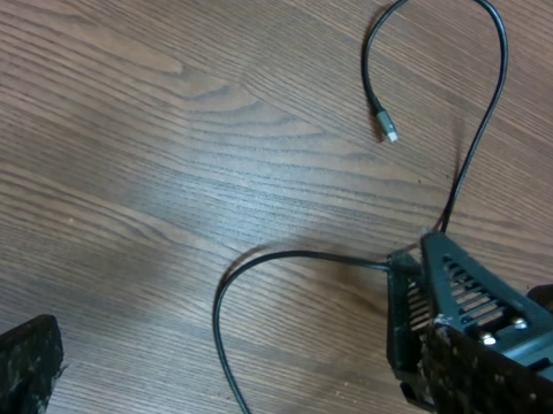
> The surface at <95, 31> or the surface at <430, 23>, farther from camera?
surface at <430, 23>
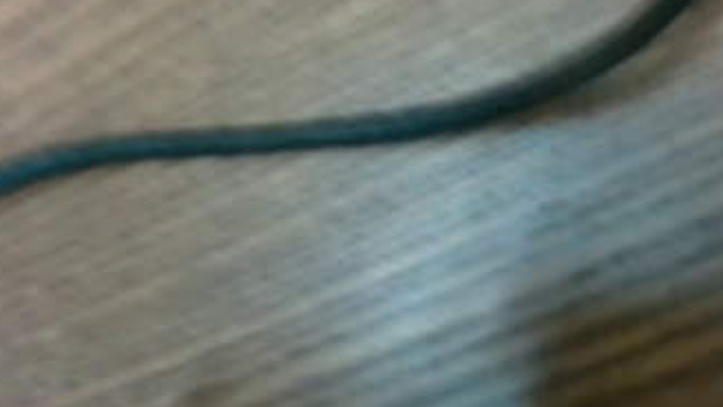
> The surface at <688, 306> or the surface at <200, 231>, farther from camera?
surface at <200, 231>
